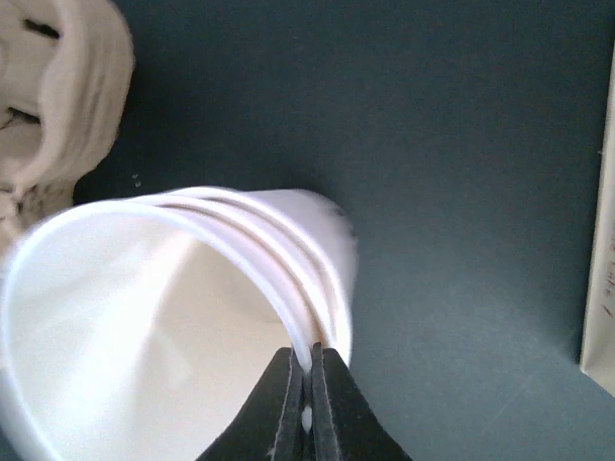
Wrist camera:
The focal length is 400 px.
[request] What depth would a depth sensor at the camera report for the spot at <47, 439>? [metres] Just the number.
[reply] 0.108
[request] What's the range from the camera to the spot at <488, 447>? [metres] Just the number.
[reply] 0.261
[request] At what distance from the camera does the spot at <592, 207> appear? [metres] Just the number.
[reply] 0.225
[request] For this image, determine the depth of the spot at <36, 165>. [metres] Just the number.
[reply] 0.181
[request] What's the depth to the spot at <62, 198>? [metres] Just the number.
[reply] 0.215
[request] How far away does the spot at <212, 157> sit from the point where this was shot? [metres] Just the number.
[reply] 0.249
